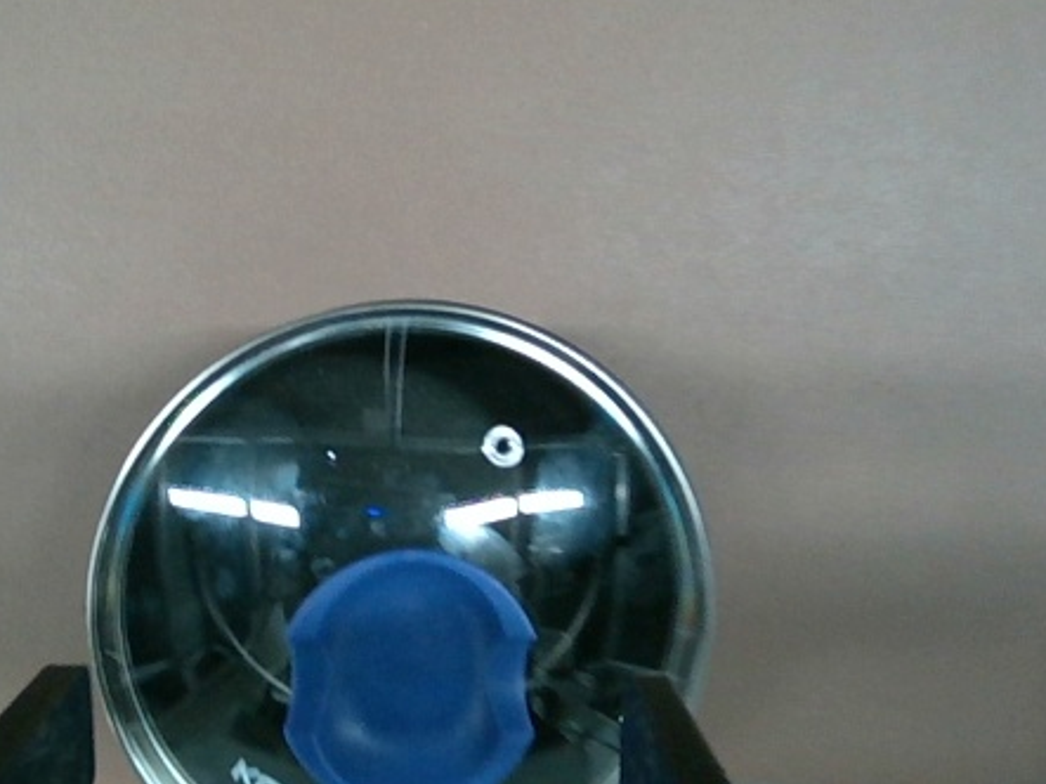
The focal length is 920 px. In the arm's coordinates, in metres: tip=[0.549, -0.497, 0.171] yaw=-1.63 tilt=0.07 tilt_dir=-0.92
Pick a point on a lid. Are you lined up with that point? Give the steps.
Lid: pixel (412, 690)
Where the gripper would land: (361, 653)
Error right in the picture ≈ 0.012 m
Error up in the picture ≈ -0.009 m
Picture right, in the arm's axes = (cos(yaw), sin(yaw)) = (cos(-1.63), sin(-1.63)) = (-0.059, -0.998)
Picture up, in the arm's axes = (-sin(yaw), cos(yaw)) = (0.998, -0.059)
Move = error right · picture right + error up · picture up = 0.012 · (-0.059, -0.998) + (-0.009) · (0.998, -0.059) = (-0.010, -0.011) m
New position = tip + move = (0.549, -0.497) + (-0.010, -0.011) = (0.539, -0.508) m
Distance to move = √((-0.010)² + (-0.011)²) = 0.015 m
Lined up (within 0.02 m)? 0.015 < 0.02, so yes
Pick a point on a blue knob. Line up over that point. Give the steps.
Blue knob: pixel (412, 643)
Where the gripper would land: (361, 653)
Error right in the picture ≈ 0.012 m
Error up in the picture ≈ 0.001 m
Picture right, in the arm's axes = (cos(yaw), sin(yaw)) = (cos(-1.63), sin(-1.63)) = (-0.059, -0.998)
Picture up, in the arm's axes = (-sin(yaw), cos(yaw)) = (0.998, -0.059)
Move = error right · picture right + error up · picture up = 0.012 · (-0.059, -0.998) + 0.001 · (0.998, -0.059) = (0.000, -0.012) m
New position = tip + move = (0.549, -0.497) + (0.000, -0.012) = (0.549, -0.509) m
Distance to move = √(0.000² + (-0.012)²) = 0.012 m
Already lined up (within 0.02 m)? 0.012 < 0.02, so yes
